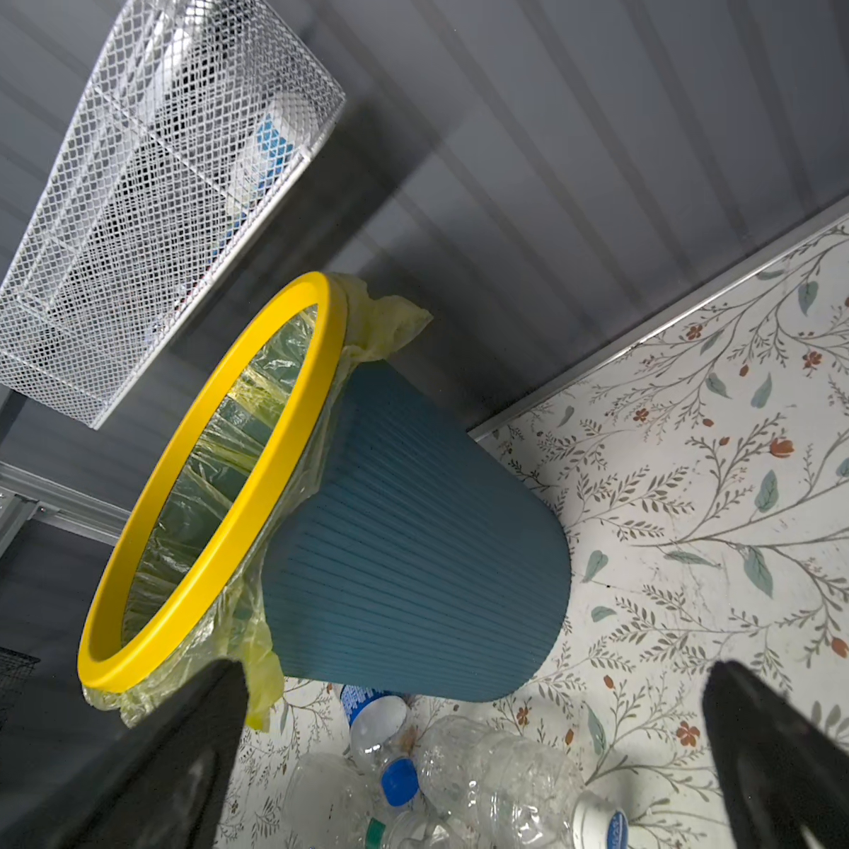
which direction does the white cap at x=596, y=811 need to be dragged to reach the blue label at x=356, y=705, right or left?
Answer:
Left
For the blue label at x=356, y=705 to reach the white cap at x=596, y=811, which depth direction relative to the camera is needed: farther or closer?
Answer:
Closer
